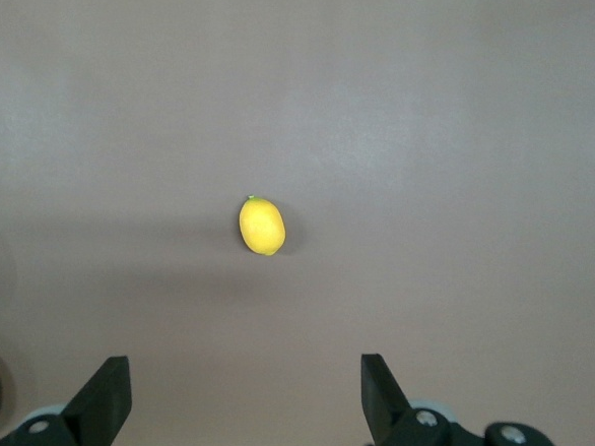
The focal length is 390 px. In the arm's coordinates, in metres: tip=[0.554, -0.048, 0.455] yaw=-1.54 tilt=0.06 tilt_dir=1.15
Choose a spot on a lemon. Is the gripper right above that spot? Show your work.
Lemon: at (260, 217)
Spot straight below the gripper: (278, 232)
Gap right in the image: about -0.026 m
Gap up in the image: about 0.022 m
Image right, in the arm's axes = (cos(yaw), sin(yaw)) = (cos(-1.54), sin(-1.54)) = (0.031, -1.000)
Image up, in the arm's axes = (-sin(yaw), cos(yaw)) = (1.000, 0.031)
Move = gap right * image right + gap up * image up = -0.026 * (0.031, -1.000) + 0.022 * (1.000, 0.031) = (0.021, 0.027) m
New position = tip + move = (0.554, -0.048) + (0.021, 0.027) = (0.575, -0.021) m
Length of the move = sqrt(0.021^2 + 0.027^2) = 0.034 m
Lined up (within 0.02 m)? 0.034 >= 0.02, so no
